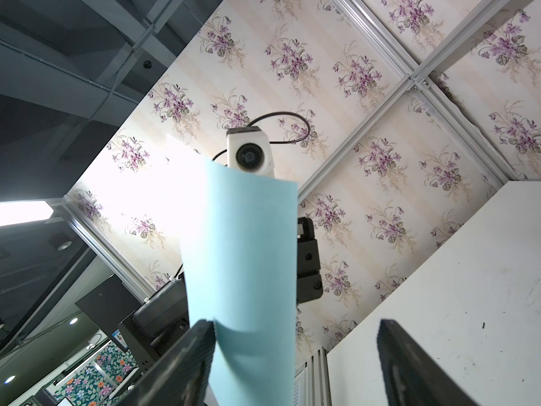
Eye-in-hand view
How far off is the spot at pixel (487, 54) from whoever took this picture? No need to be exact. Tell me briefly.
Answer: About 439 mm from the camera.
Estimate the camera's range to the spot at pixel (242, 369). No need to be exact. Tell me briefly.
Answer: I'd estimate 96 mm.
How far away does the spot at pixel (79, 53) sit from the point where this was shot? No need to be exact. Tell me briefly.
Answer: The depth is 2241 mm.
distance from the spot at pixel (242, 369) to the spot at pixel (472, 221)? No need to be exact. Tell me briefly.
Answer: 746 mm
